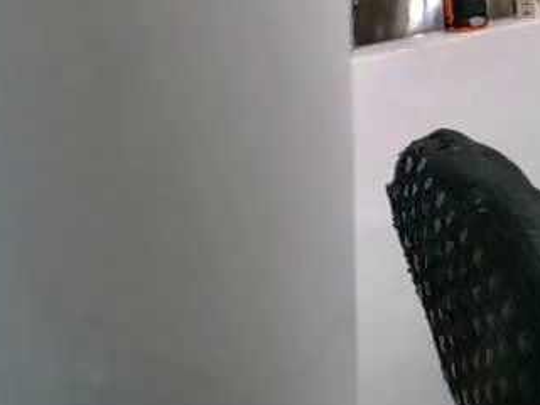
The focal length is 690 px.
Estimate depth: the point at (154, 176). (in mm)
About 53 mm
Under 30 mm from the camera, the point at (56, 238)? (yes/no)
No
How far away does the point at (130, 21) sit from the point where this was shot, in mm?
About 48 mm
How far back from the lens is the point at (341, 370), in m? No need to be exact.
About 0.07 m
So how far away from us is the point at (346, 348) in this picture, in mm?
About 65 mm
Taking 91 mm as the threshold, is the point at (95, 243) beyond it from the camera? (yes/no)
No
